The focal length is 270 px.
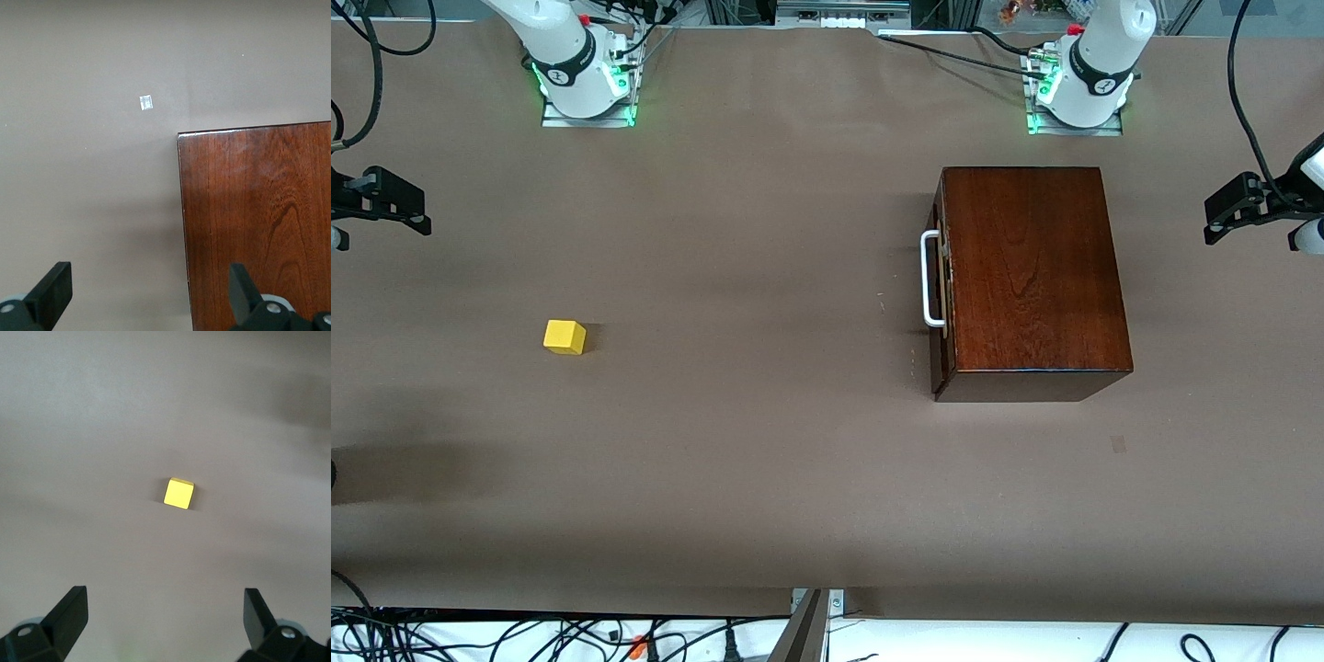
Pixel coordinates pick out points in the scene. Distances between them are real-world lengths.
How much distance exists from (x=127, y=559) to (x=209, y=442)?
325 mm

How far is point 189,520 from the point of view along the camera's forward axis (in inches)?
23.38

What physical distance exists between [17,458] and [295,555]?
65.9 cm

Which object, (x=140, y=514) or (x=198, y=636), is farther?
(x=198, y=636)

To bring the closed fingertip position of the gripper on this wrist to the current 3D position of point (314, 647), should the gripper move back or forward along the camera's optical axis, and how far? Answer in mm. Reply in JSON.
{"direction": "back", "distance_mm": 65}

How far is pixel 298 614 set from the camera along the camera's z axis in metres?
0.60

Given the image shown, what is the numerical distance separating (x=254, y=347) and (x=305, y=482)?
11.57 inches

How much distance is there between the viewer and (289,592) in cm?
59.8

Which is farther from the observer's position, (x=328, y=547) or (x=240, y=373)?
(x=328, y=547)

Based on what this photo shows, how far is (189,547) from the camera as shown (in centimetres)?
60.5

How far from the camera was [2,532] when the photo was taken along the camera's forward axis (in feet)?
2.14

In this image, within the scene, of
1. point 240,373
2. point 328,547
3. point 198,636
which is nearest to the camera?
point 240,373

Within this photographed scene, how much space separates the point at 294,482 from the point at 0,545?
2.265ft

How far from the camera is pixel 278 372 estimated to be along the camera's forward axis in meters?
0.51

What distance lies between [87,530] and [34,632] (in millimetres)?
532

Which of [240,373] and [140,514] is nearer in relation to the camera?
[240,373]

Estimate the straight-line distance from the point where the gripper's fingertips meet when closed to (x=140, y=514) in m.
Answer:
0.44

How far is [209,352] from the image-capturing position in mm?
523

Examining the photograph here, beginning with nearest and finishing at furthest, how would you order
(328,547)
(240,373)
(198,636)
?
(240,373), (328,547), (198,636)

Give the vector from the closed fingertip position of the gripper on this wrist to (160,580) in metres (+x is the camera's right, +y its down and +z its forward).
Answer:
(-0.013, 0.138, 0.466)

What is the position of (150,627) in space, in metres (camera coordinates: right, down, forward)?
(-0.036, 0.321, 0.656)

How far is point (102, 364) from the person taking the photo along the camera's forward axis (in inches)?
21.76

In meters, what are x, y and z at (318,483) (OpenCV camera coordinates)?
(0.326, -0.029, 0.544)

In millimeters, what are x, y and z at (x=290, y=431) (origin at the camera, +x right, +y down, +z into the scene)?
(257, -135, 532)

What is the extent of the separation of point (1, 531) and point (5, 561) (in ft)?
0.25

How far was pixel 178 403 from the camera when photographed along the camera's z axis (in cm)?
54.9

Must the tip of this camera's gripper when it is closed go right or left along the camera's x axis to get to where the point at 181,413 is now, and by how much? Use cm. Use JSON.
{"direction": "right", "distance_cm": 3.2}
